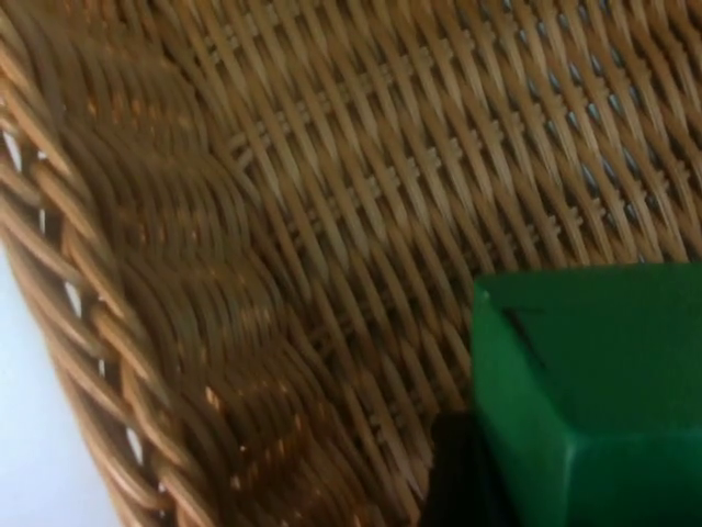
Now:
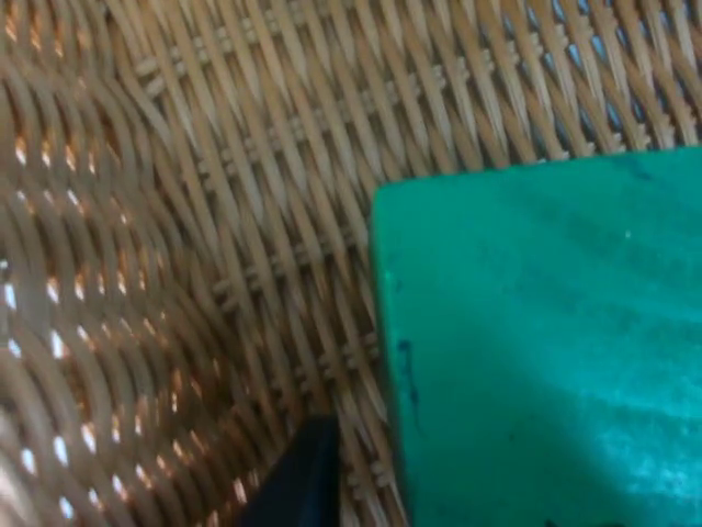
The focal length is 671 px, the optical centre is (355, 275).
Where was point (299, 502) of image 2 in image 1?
on the gripper
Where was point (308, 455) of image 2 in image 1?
on the gripper
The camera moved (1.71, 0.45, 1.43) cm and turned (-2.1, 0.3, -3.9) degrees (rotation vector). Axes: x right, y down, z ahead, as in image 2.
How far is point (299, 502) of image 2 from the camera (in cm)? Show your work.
In image 1: it moves with the camera, so can't triangulate
Depth by eye ≈ 8.4 cm
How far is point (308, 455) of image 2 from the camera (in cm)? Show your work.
In image 1: it moves with the camera, so can't triangulate
Depth by eye ≈ 9.8 cm
